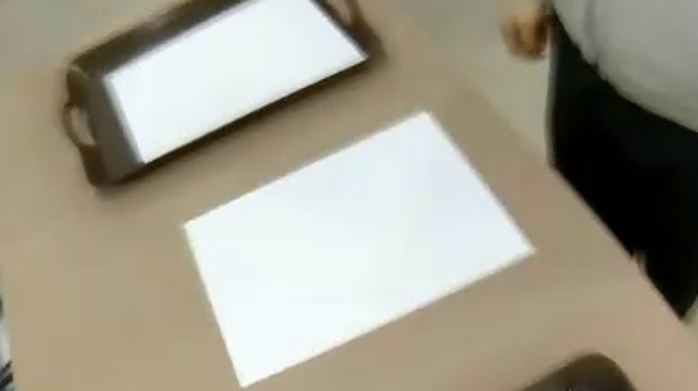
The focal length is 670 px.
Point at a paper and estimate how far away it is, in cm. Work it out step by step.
Position in the image: (388, 224)
Opposite edges: (213, 307), (482, 181)
Size in the image = sqrt((482 - 213)**2 + (307 - 181)**2) = 297 px
Physical size ~ 29.6 cm
Depth = focal length * physical size / size in the image = 670 * 29.6 / 297 = 66.8 cm
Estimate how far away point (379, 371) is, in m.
0.566
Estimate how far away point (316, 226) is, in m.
0.670
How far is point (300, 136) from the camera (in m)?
0.744
